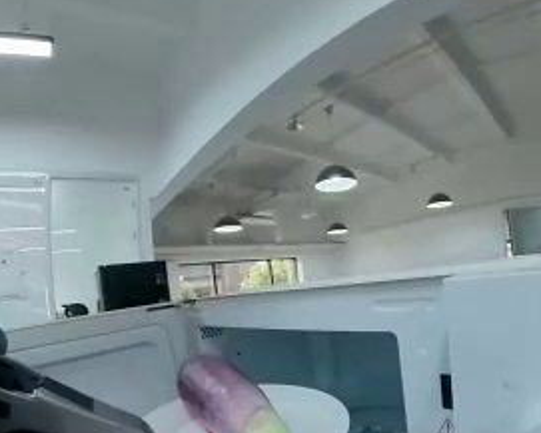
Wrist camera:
Compute the depth of the spot at (x=120, y=152) in camera coordinates.
Answer:
approximately 350 cm
What's the camera depth reading for the purple eggplant at (x=230, y=404)?
Answer:
approximately 16 cm
Please compute the straight-line distance between the purple eggplant at (x=230, y=404) and the spot at (x=144, y=196).
Answer:
approximately 367 cm
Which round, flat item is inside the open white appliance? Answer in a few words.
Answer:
A white turntable plate
Can you tell how far the spot at (x=138, y=108) is from the camera?
Answer:
approximately 366 cm
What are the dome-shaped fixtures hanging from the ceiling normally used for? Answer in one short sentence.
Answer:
They are used to light the room.
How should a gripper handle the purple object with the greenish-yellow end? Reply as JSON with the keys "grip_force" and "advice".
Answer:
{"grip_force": "gentle", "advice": "Grasp it around the middle of its body and avoid squeezing hard, so it isn't bruised or dropped."}
